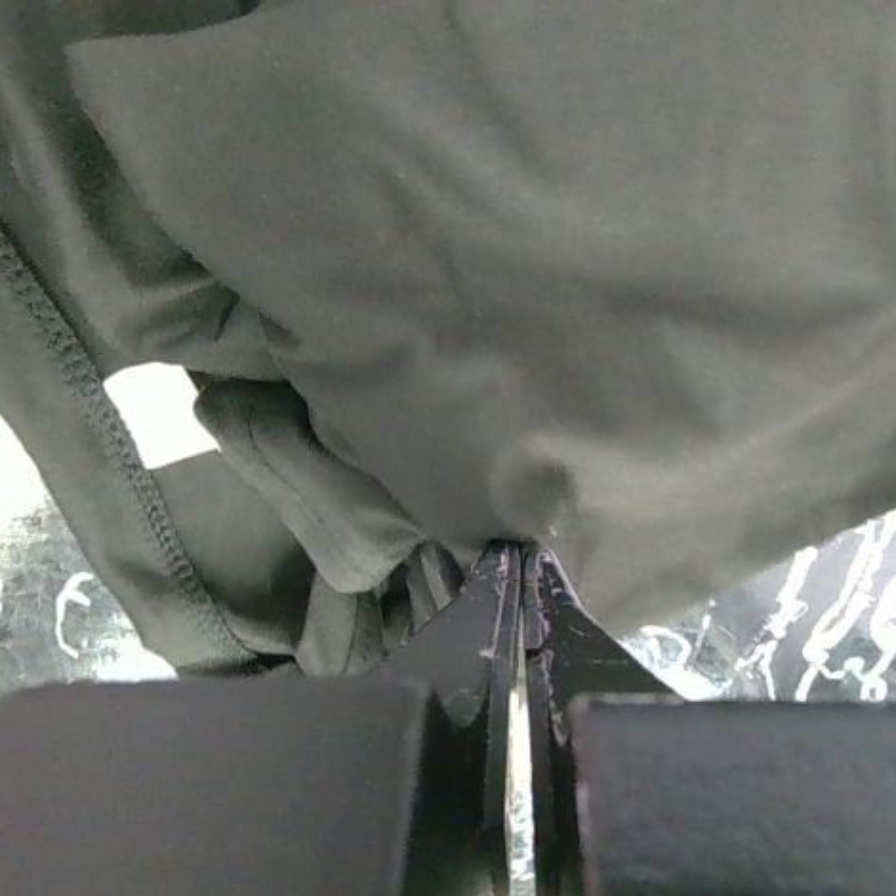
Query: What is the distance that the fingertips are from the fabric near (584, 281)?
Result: 6.3 cm.
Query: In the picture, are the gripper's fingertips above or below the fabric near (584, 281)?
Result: Below.
